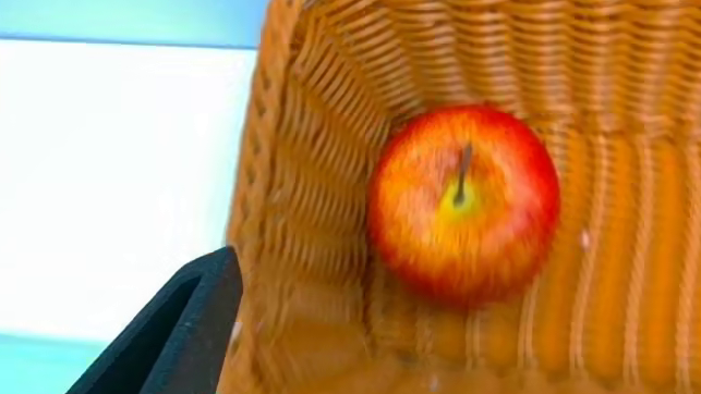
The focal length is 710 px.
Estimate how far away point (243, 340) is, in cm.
25.7
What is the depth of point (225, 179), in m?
0.362
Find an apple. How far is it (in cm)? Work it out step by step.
Position in the image: (466, 188)
Edges: (463, 106), (463, 307)
Size in the image = 307 - 106 = 201 px
Physical size: about 7.6 cm
Distance = focal length * physical size / size in the image = 710 * 7.6 / 201 = 26.8 cm
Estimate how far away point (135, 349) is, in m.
0.094
